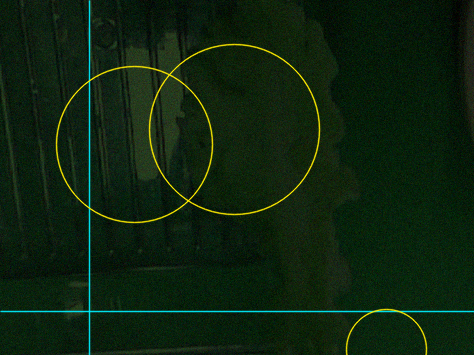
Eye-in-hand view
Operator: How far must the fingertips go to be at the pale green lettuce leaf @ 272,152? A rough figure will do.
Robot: ~5 in
